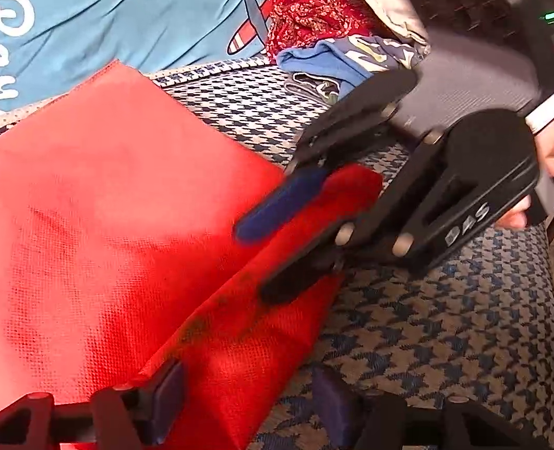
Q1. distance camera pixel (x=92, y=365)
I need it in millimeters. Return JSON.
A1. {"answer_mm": 129}

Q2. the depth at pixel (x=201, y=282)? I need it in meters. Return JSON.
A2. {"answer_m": 0.192}

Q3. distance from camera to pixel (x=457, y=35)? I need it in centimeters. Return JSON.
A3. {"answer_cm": 16.2}

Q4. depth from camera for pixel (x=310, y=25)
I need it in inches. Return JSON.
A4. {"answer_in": 24.7}

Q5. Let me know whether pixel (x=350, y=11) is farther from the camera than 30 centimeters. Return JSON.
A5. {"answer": true}

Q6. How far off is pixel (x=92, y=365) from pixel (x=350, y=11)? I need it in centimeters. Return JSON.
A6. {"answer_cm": 67.6}

